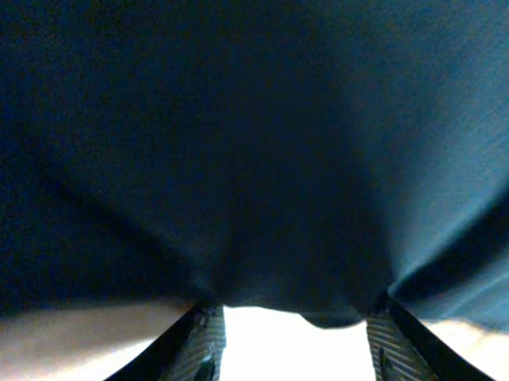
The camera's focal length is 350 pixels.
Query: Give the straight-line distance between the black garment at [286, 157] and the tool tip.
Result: roughly 4.3 cm
